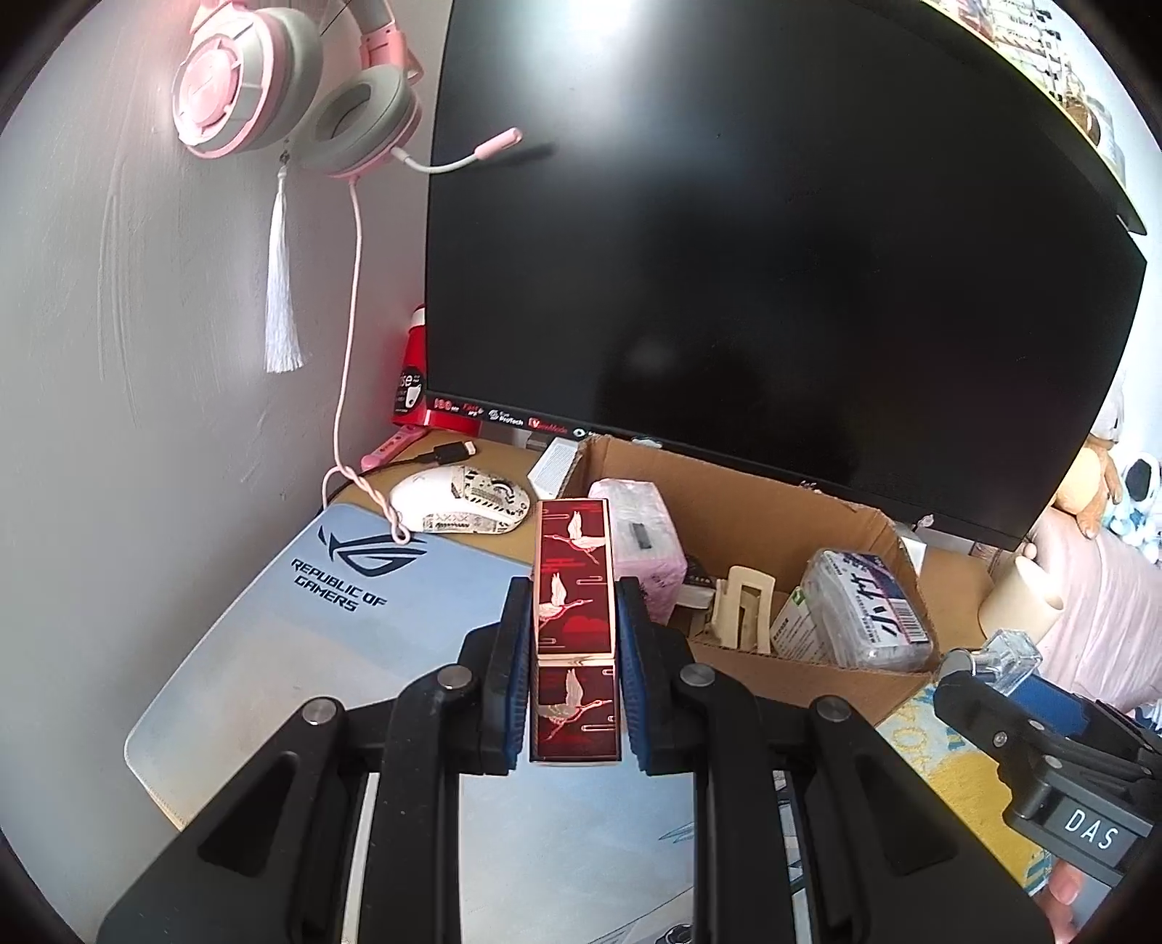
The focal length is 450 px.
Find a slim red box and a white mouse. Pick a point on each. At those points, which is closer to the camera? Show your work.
Slim red box: at (574, 725), depth ≈ 9.1 cm
White mouse: at (445, 499), depth ≈ 34.2 cm
Depths: 9.1 < 34.2
Closer: slim red box
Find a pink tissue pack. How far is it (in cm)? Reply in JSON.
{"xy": [647, 552], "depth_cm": 20.3}
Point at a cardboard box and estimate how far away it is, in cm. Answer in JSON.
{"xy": [728, 515], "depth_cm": 31.2}
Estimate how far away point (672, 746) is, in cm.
6.2
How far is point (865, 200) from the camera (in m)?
0.188
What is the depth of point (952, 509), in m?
0.295
